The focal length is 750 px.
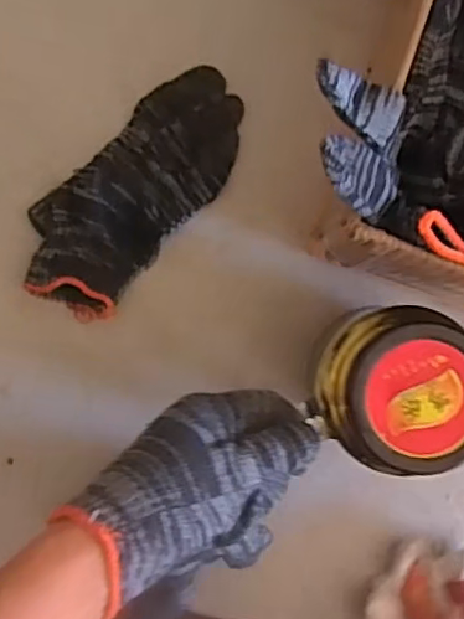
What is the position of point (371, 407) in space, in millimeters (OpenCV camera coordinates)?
(66, 46, 345)

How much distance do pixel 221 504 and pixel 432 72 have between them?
22.0 centimetres

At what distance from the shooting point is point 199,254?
484 millimetres

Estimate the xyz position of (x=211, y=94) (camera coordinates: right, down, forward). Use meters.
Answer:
(-0.012, -0.136, 0.476)

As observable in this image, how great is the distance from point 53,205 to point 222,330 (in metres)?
0.13

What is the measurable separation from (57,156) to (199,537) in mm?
267

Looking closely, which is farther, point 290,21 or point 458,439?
point 290,21

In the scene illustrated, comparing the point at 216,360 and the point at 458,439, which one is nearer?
the point at 458,439

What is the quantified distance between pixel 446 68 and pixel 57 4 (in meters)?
0.27

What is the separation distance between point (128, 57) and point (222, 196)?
0.11 meters

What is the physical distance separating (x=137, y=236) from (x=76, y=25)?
5.51 inches

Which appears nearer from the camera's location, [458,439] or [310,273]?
[458,439]

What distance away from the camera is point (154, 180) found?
47.2 centimetres

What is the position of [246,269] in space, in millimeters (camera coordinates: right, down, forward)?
(10, -26, 486)

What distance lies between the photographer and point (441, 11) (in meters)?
0.32

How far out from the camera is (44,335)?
1.582 feet

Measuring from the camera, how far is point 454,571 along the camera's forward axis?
0.47 meters

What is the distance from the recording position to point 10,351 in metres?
0.48

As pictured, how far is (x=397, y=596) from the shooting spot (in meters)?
0.47

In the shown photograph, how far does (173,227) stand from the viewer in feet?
1.57

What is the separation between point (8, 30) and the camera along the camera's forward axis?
48.1 cm
